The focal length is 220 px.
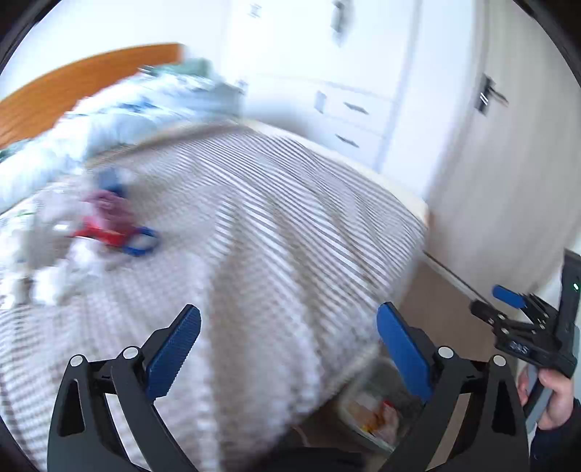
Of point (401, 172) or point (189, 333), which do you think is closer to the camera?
point (189, 333)

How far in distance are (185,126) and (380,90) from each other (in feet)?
3.057

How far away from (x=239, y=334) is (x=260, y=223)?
0.190 metres

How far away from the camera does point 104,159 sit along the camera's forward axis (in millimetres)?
459

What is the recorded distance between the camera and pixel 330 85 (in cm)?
103.2

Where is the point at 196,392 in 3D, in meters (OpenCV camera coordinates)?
(-0.081, 0.133, 0.157)

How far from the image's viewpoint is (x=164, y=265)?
0.266 meters

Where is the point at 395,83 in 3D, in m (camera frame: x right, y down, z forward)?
(0.530, -0.790, 0.790)

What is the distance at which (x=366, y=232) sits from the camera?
14.82 inches

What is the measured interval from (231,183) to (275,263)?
0.788 feet

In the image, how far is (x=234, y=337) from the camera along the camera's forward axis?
209mm

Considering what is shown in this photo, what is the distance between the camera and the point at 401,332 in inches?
3.24

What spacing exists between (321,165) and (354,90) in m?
0.768

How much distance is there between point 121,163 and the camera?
0.468 m

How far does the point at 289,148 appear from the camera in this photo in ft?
1.987

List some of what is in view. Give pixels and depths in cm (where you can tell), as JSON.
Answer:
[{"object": "bed", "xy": [272, 225], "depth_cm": 33.9}, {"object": "door", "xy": [508, 163]}, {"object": "crumpled duvet", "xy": [120, 116], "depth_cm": 44.3}]

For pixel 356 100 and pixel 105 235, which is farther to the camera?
pixel 356 100

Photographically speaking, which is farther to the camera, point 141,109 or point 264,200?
point 141,109
